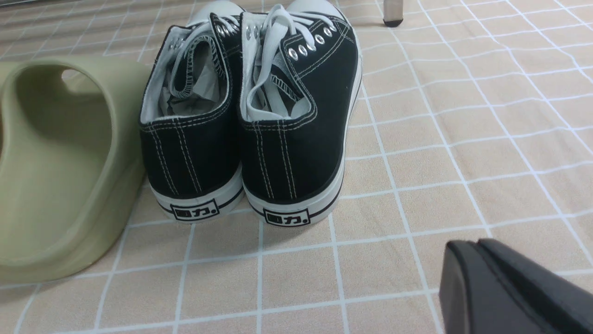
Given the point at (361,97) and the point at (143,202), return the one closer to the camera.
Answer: Looking at the point at (361,97) and the point at (143,202), what sits nearer the lens is the point at (143,202).
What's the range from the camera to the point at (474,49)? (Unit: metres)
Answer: The range from the camera to the point at (474,49) is 0.418 m.
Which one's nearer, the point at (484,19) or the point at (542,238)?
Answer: Looking at the point at (484,19) and the point at (542,238), the camera sits closer to the point at (542,238).
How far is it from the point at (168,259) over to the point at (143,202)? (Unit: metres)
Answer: The straight-line distance between the point at (168,259) and the point at (143,202) is 0.063 m.
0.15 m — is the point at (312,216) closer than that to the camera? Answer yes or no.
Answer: no
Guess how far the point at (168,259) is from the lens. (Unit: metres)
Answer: Seen from the camera, the point at (168,259) lies at a depth of 0.277 m.
